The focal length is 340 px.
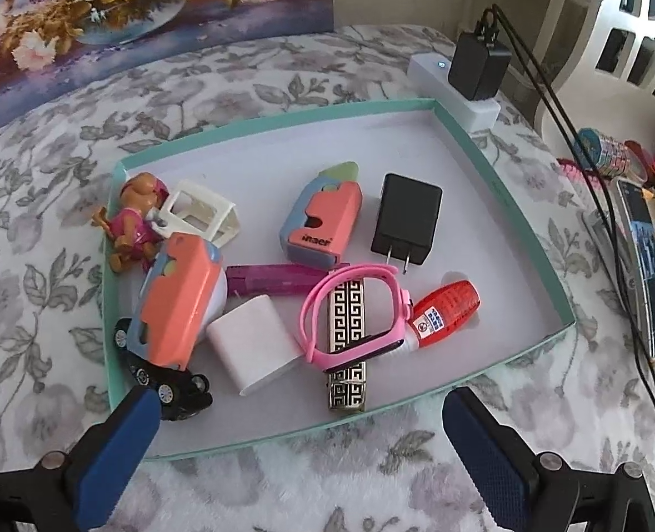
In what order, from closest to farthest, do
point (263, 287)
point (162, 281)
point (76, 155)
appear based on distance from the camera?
point (162, 281) → point (263, 287) → point (76, 155)

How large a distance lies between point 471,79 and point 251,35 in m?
0.305

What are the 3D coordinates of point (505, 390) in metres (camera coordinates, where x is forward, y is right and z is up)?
(0.195, 0.121, -0.080)

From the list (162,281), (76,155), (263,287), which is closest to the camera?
(162,281)

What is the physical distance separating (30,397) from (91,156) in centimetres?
24.8

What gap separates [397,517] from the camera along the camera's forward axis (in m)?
0.156

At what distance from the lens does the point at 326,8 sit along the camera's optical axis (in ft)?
1.255

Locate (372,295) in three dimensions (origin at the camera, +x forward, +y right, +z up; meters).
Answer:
(0.220, 0.029, -0.019)

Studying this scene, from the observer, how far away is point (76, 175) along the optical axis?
26.9 centimetres

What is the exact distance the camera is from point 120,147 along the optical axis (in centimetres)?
28.8

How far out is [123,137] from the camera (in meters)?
0.297

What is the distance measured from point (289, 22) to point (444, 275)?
407 mm

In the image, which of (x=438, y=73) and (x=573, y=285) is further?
(x=438, y=73)

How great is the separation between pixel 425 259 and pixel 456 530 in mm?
183

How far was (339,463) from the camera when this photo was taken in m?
0.172

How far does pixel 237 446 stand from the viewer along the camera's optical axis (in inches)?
5.72

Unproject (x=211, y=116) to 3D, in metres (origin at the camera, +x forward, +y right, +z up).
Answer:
(0.308, -0.114, 0.153)

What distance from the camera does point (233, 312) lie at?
18.1cm

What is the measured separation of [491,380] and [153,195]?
26.5cm

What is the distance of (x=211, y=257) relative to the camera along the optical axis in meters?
0.166

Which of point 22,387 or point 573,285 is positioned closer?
point 22,387

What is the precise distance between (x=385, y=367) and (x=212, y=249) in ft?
0.399
